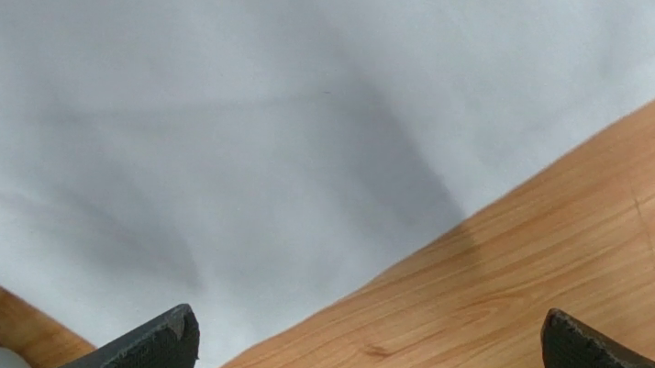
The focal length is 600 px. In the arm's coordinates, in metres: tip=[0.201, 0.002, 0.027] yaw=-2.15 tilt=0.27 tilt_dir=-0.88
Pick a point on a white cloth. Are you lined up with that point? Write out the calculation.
White cloth: at (172, 105)
Going straight down, the gripper lands at: (361, 264)
Offset right in the image ≈ -0.043 m
Offset up in the image ≈ 0.049 m
Image right, in the arm's axes = (cos(yaw), sin(yaw)) = (cos(-2.15), sin(-2.15)) = (-0.547, -0.837)
Image up, in the arm's axes = (-sin(yaw), cos(yaw)) = (0.837, -0.547)
Move = offset right × image right + offset up × image up = -0.043 × (-0.547, -0.837) + 0.049 × (0.837, -0.547) = (0.065, 0.009) m
Target = tip + move = (0.201, 0.002) + (0.065, 0.009) = (0.266, 0.011) m
Distance to move = √(0.065² + 0.009²) = 0.066 m
Lined up (within 0.02 m)? 0.066 ≥ 0.02, so no
